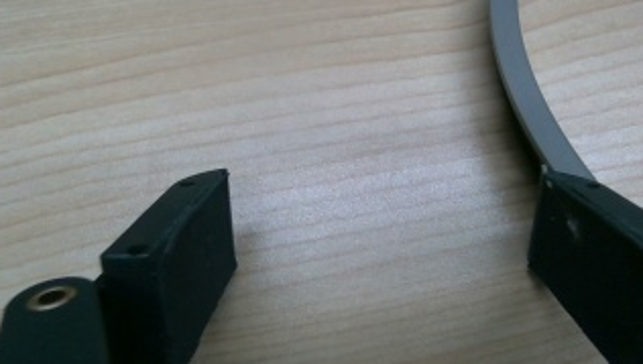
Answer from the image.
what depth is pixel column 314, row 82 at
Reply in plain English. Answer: Pixel column 314, row 82 lies at roughly 12.8 cm from the camera.
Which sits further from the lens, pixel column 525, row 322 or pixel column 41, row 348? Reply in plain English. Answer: From the camera's viewpoint, the farther of pixel column 41, row 348 and pixel column 525, row 322 is pixel column 525, row 322.
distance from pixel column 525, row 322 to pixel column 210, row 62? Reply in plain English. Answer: Straight-line distance, pixel column 525, row 322 to pixel column 210, row 62: 11.0 cm.
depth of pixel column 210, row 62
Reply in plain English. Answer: From where the picture was taken, pixel column 210, row 62 is about 13.3 cm away.
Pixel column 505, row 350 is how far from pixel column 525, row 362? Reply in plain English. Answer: The 3D distance between pixel column 525, row 362 and pixel column 505, row 350 comes to 0.5 cm.
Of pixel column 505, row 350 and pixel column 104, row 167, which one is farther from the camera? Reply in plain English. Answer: Depth comparison of pixel column 104, row 167 and pixel column 505, row 350: the farther is pixel column 104, row 167.
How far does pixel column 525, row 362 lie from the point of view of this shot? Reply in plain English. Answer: The depth of pixel column 525, row 362 is 9.3 cm.
